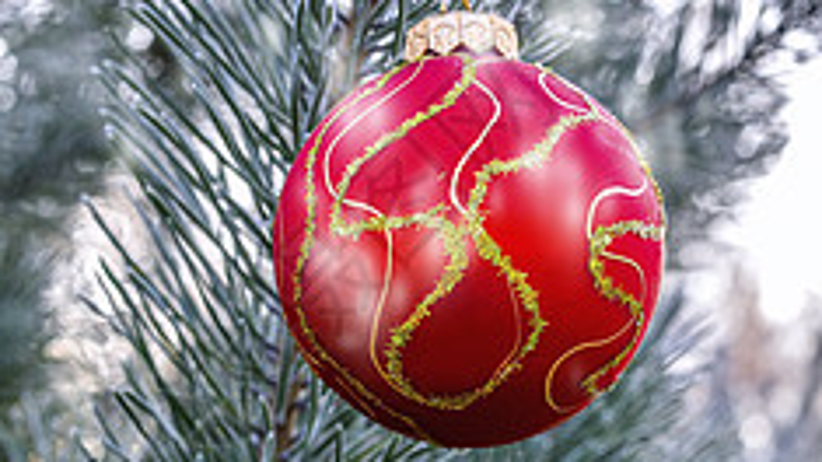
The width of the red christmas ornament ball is 70 mm.
